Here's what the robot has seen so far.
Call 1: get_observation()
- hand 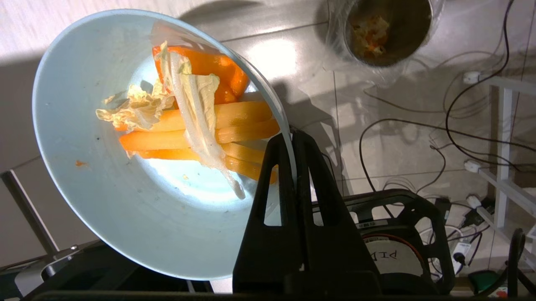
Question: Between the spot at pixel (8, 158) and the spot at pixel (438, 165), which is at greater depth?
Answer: The spot at pixel (438, 165)

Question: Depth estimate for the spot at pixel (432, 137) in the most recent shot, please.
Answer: 1006 millimetres

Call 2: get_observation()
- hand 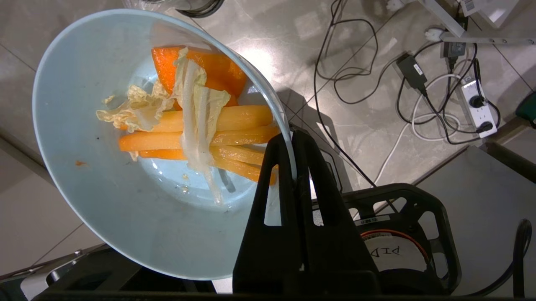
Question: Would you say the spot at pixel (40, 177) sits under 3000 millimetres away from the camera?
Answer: Yes

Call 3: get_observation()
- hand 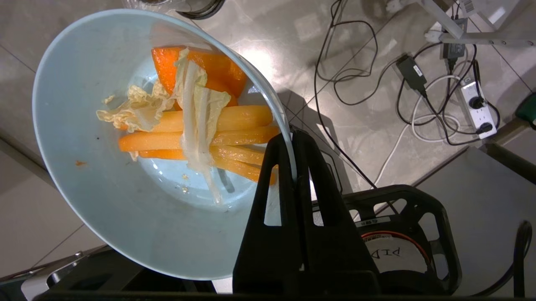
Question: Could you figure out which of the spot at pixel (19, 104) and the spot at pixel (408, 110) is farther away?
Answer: The spot at pixel (19, 104)

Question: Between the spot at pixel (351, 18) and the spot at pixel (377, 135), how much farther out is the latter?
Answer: 141 millimetres

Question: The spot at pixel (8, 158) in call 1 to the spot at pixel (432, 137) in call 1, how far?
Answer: 1397 millimetres

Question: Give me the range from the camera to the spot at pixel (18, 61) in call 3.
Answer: 1057 millimetres

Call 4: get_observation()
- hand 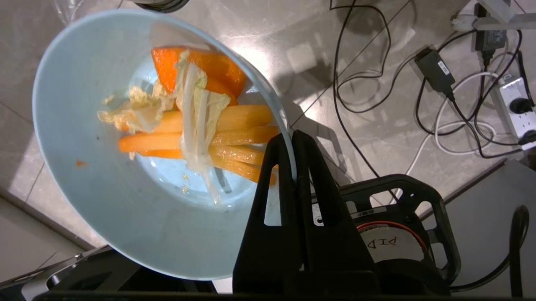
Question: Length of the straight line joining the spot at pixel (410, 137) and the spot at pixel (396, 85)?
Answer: 167 millimetres

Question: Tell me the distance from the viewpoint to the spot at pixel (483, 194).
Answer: 784 millimetres

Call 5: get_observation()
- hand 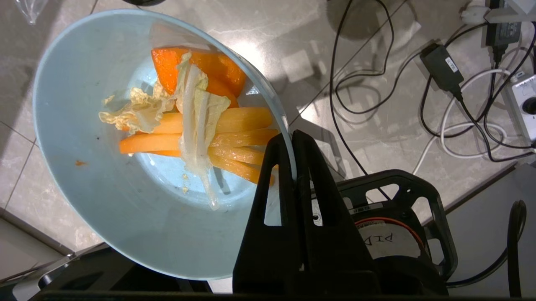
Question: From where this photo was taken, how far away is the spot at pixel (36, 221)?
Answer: 972 millimetres

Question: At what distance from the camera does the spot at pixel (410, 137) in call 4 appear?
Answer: 807 millimetres

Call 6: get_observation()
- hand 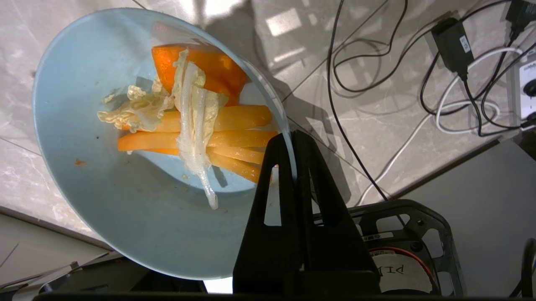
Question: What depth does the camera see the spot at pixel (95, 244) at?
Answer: 1019 millimetres

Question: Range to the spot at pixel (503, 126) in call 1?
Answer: 881 millimetres

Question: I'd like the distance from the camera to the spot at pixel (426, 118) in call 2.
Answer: 973 millimetres

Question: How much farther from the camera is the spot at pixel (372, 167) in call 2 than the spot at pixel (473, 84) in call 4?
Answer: 340 millimetres

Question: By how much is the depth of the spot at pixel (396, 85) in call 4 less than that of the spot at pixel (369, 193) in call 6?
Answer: 161 millimetres

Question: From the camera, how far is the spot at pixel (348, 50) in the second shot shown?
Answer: 914 millimetres

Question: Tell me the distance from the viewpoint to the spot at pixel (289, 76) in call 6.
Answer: 646 millimetres

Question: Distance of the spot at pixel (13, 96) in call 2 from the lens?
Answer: 1114 millimetres

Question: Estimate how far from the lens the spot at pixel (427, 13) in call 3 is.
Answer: 845 millimetres

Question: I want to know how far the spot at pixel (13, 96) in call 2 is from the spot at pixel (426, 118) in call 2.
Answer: 1648 millimetres

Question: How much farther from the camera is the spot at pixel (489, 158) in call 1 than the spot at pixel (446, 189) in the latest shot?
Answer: 209 millimetres

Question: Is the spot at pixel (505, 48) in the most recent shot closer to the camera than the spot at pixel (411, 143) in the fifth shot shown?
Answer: Yes

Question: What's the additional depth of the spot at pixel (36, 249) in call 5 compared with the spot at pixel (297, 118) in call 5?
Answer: 205 millimetres

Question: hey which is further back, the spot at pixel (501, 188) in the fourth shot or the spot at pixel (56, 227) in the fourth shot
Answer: The spot at pixel (56, 227) in the fourth shot

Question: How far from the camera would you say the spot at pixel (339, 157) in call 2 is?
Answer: 1068 millimetres

